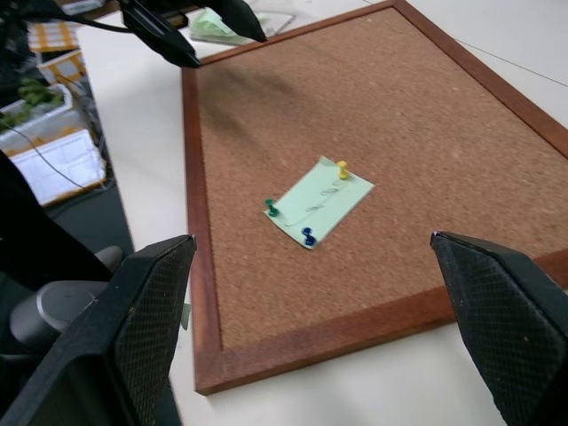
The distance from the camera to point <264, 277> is 0.23 m.
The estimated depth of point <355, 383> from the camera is 0.19 m.
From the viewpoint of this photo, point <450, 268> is 0.09 m away.
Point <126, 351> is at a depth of 0.06 m.
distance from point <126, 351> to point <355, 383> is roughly 0.16 m
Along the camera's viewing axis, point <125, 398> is 0.06 m out.
